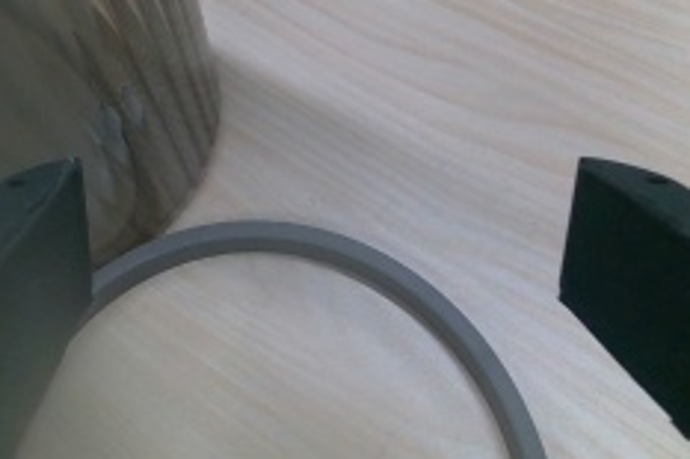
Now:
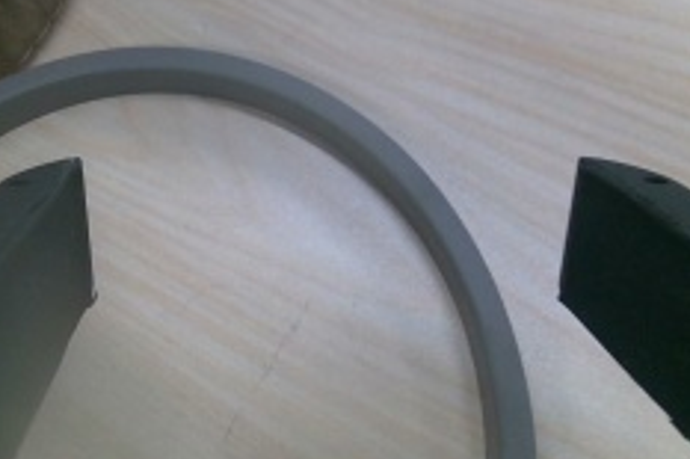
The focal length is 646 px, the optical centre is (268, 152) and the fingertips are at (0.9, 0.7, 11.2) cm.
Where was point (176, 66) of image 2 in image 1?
[292, 235]
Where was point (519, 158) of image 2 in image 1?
[555, 330]
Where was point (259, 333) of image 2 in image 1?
[356, 453]
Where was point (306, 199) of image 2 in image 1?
[392, 349]
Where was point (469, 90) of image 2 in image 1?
[517, 272]
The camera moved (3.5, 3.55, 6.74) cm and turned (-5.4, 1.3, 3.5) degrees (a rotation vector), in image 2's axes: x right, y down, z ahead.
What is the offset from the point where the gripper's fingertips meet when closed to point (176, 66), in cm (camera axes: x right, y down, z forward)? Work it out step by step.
In image 1: (292, 235)
Lens distortion: small
Corrected for the turn = (292, 235) rotated by (5.4, -1.3, -3.5) degrees = (280, 173)
Shift in y = 173 - 66 = 107 px
Pixels from centre = 173 - 152 = 21 px
Depth = (focal length × move down - pixels from centre × move ahead) / shift = (646 × 3.55 - 21 × 6.74) / 107 = (2293.3 - 141.54) / 107 = 2151.76 / 107 = 20.1 cm
Right of the camera = (x - centre x) × depth / focal length = (176 - 268) × 20.1 / 646 = -2.9 cm
Down from the camera = (y - centre y) × depth / focal length = (66 - 152) × 20.1 / 646 = -2.7 cm
Offset = (right, down, depth) - fingertips = (-2.9, -2.7, 20.1) - (0.9, 0.7, 11.2) = (-3.8, -3.4, 8.9) cm
If I closed now, would that point be between the fingertips? no
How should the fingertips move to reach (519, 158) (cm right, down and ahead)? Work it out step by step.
In image 1: (555, 330)
Lens distortion: small
Corrected for the turn = (555, 330) rotated by (5.4, -1.3, -3.5) degrees = (540, 248)
Shift in y = 248 - 158 = 90 px
Pixels from centre = 248 - 152 = 96 px
Depth = (focal length × move down - pixels from centre × move ahead) / shift = (646 × 3.55 - 96 × 6.74) / 90 = (2293.3 - 647.04) / 90 = 1646.26 / 90 = 18.3 cm
Right of the camera = (x - centre x) × depth / focal length = (519 - 268) × 18.3 / 646 = 7.1 cm
Down from the camera = (y - centre y) × depth / focal length = (158 - 152) × 18.3 / 646 = 0.2 cm
Offset = (right, down, depth) - fingertips = (7.1, 0.2, 18.3) - (0.9, 0.7, 11.2) = (6.2, -0.5, 7.1) cm
If I closed now, would that point be between the fingertips? no
